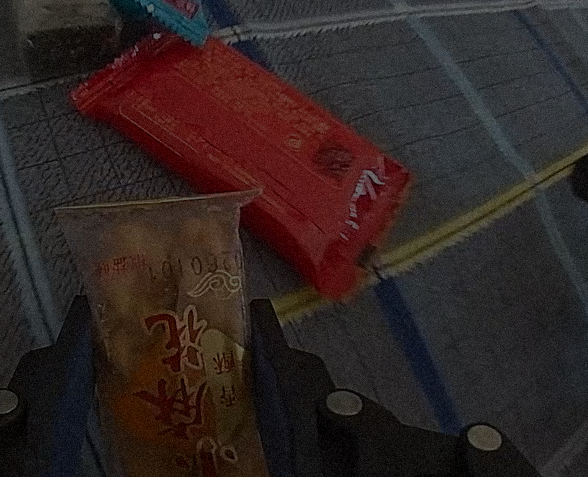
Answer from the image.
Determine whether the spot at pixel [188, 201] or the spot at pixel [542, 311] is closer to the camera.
The spot at pixel [188, 201] is nearer.
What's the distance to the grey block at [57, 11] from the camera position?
135 millimetres from the camera.
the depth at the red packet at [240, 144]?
153 millimetres from the camera.
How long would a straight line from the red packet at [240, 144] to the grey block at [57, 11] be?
approx 78 millimetres
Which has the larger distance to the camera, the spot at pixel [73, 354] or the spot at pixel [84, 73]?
My answer is the spot at pixel [84, 73].
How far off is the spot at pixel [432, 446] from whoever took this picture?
78 millimetres or so.
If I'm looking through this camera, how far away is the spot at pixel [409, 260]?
172 millimetres from the camera.
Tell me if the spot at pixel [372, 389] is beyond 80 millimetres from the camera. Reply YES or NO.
YES
